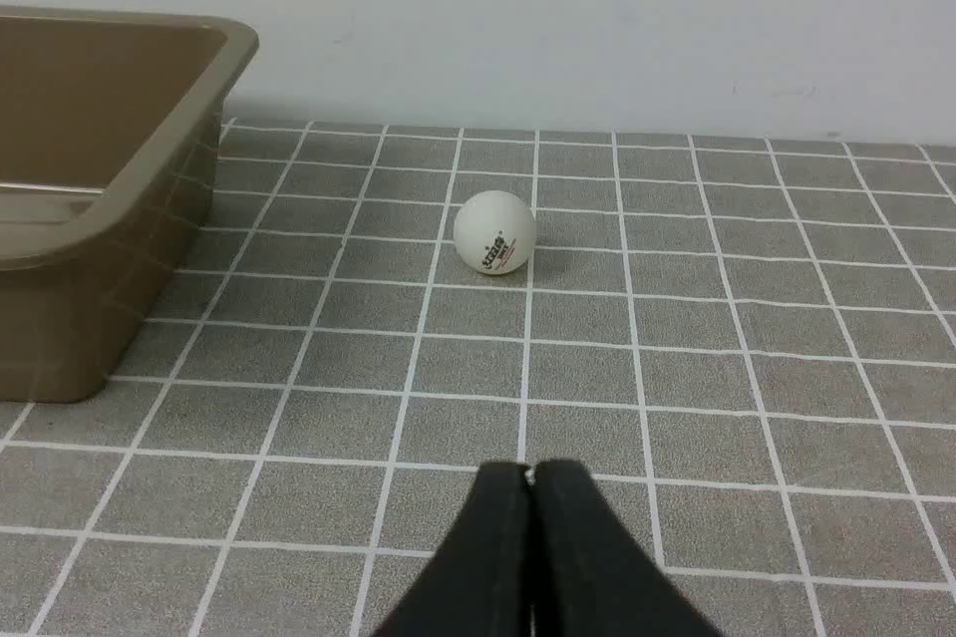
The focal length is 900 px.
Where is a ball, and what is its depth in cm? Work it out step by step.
Location: (494, 231)
Endpoints: (452, 232), (537, 232)
Apparent span = 537 − 452 = 85 px
Real span ≈ 4.3 cm
Distance from the camera = focal length × real span / apparent span = 900 × 4.3 / 85 = 45.5 cm
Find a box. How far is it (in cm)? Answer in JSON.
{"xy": [95, 227], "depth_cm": 30.3}
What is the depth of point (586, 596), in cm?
8.2
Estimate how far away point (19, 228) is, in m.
0.47
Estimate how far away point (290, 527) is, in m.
0.32
